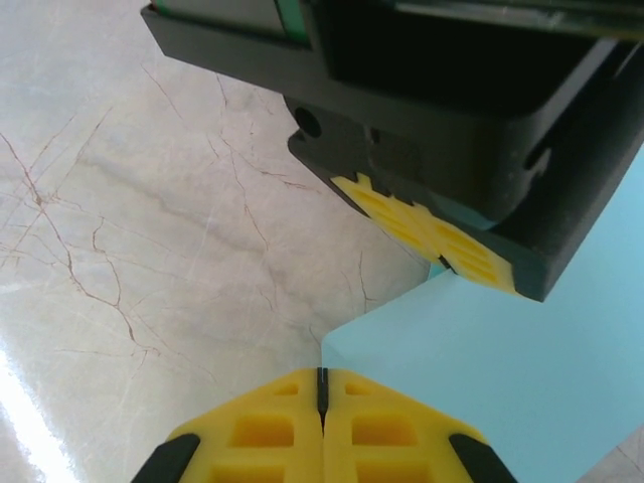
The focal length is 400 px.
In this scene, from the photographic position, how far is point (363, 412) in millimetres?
70

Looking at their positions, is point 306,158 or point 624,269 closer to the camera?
point 306,158

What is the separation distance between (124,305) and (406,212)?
0.093 metres

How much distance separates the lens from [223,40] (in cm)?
5.8

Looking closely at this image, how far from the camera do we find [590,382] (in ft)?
0.455

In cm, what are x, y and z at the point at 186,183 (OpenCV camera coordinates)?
(-4.4, -2.0, 13.2)

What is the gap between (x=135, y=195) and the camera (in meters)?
0.128

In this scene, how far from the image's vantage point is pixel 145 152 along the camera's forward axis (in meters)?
0.131

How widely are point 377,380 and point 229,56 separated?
99mm

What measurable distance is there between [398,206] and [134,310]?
0.299ft

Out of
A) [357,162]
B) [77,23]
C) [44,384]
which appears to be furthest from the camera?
[77,23]

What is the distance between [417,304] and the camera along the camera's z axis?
123mm

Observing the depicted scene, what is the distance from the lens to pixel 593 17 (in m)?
0.032

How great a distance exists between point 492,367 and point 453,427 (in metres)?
0.074

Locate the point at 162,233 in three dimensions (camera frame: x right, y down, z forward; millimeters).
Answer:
(-50, -3, 127)

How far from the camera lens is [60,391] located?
0.373ft

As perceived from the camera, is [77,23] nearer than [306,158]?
No
